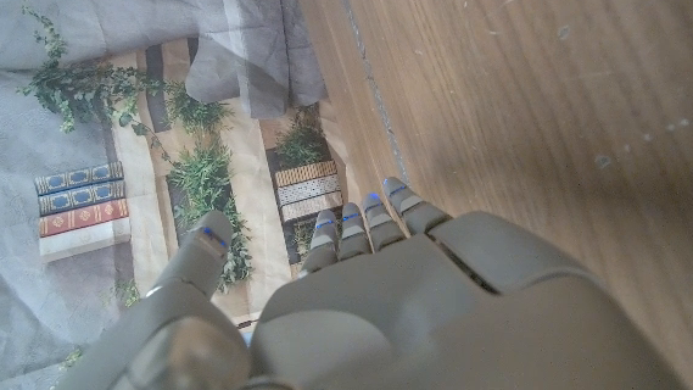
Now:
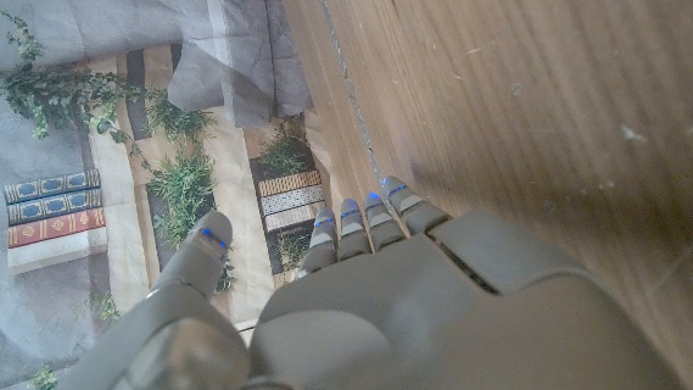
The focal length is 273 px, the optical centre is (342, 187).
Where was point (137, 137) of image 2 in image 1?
[156, 129]
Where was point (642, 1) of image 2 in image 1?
out of view
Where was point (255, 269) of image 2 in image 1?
[272, 259]
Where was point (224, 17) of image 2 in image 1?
[239, 9]
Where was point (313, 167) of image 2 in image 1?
[329, 157]
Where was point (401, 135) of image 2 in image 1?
[425, 110]
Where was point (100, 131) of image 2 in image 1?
[122, 124]
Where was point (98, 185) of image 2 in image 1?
[121, 177]
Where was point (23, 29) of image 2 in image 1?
[49, 28]
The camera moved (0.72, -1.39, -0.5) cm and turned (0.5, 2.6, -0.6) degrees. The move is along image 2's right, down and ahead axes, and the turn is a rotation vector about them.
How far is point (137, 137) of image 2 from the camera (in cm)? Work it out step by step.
Same point in image 1: (156, 129)
Lens distortion: small
Corrected for the turn = (156, 129) rotated by (-0.5, -2.6, 0.6) degrees = (138, 128)
Disparity in y = 128 - 137 = -9 px, too small to triangulate
Depth ≈ 48.3 cm
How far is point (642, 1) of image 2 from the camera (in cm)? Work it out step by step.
Same point in image 1: out of view, so can't triangulate
Depth ≈ 6.7 cm
